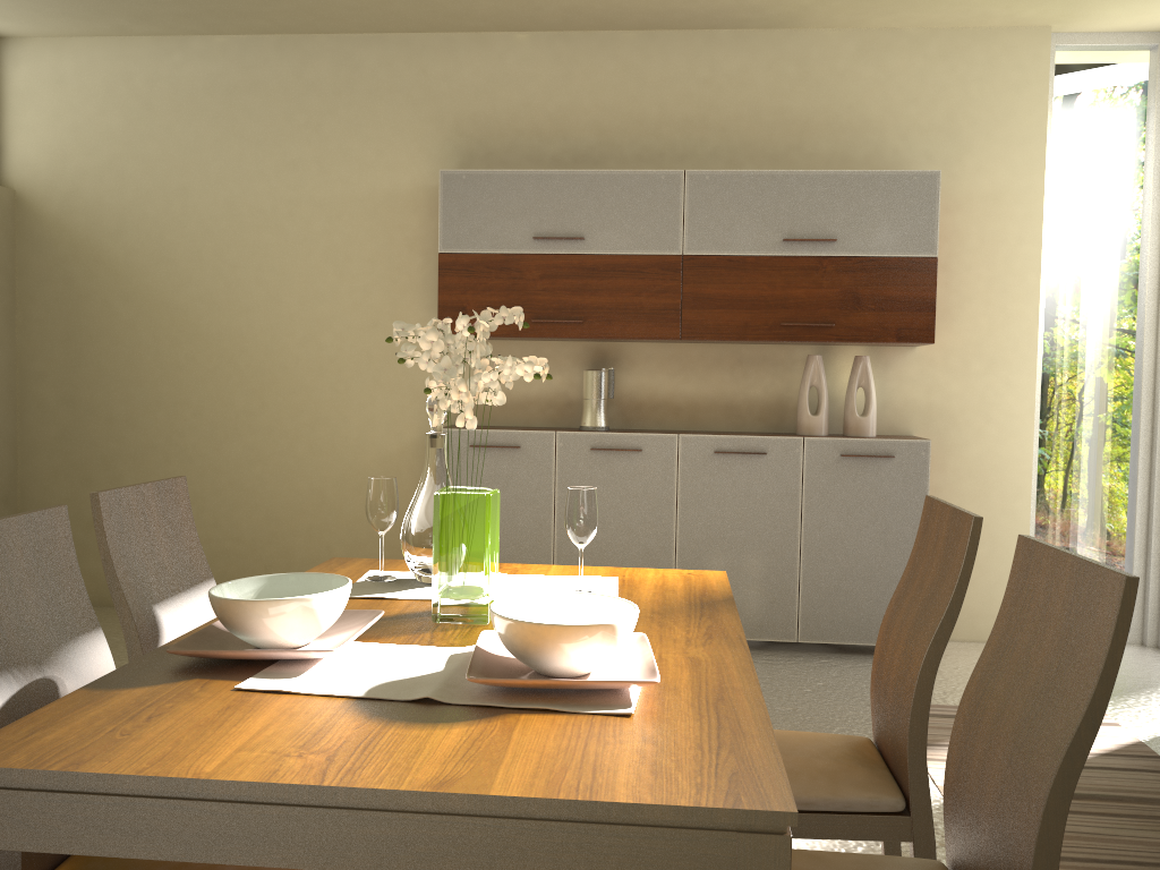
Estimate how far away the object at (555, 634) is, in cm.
156.7
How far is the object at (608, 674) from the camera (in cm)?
157.0
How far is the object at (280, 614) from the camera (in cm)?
170.1
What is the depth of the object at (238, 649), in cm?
170.2
